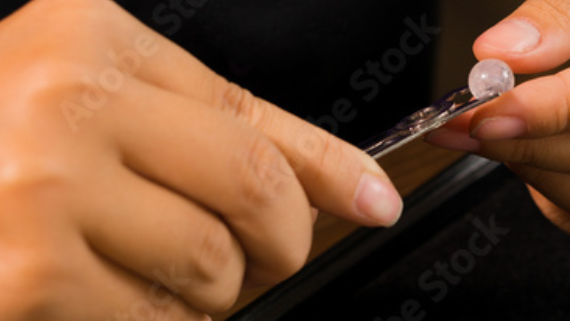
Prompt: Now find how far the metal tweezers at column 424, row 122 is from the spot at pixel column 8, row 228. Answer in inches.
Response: 5.6 inches.

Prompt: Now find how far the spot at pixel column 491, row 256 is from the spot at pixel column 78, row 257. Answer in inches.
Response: 7.5 inches.

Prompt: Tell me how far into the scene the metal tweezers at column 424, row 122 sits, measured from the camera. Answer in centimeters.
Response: 58.1 centimeters.

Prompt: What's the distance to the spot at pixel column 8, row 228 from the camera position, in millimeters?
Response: 497 millimeters.

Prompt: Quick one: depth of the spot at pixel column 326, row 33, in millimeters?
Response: 794 millimeters.

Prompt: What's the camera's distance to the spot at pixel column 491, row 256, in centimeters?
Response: 65.6 centimeters.

